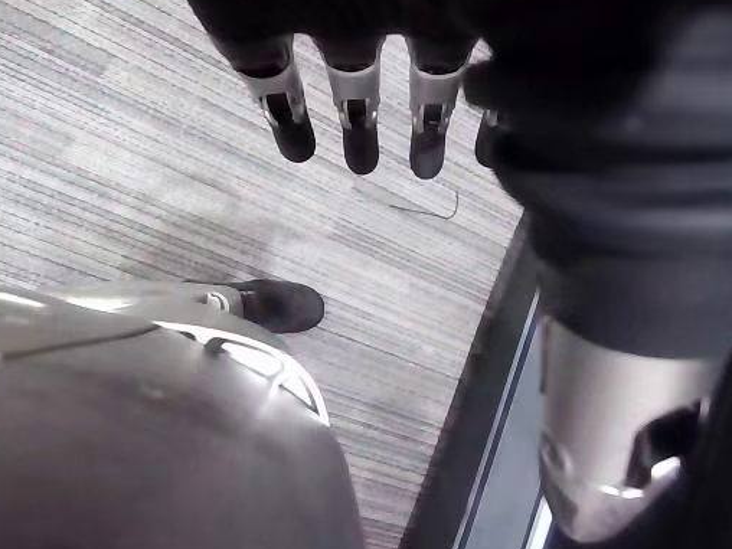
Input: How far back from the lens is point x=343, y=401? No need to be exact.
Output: 0.59 meters
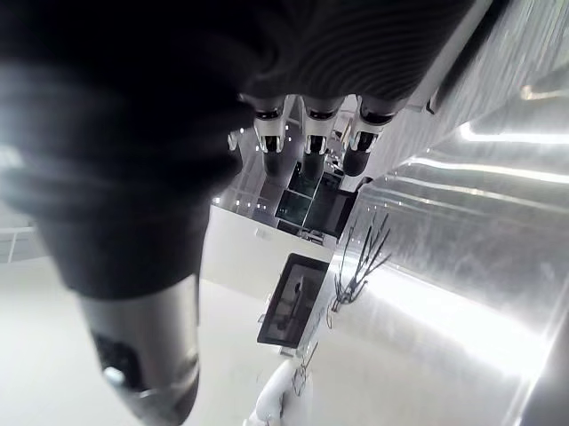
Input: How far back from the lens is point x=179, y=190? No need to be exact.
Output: 0.05 meters
